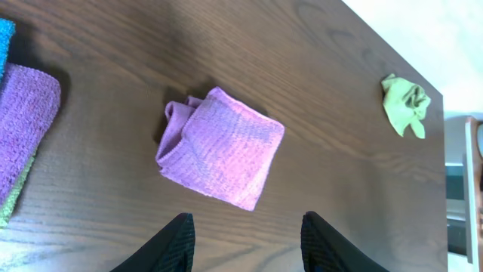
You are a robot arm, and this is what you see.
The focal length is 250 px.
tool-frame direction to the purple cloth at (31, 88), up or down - Up.
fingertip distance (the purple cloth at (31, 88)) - 8.1 inches.
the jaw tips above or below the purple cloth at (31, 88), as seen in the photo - Below.
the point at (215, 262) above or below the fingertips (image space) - Below.
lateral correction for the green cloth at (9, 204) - Left by 7.4 inches.
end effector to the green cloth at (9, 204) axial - 3.2 inches.
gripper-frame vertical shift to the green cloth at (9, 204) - Down by 2.5 inches.
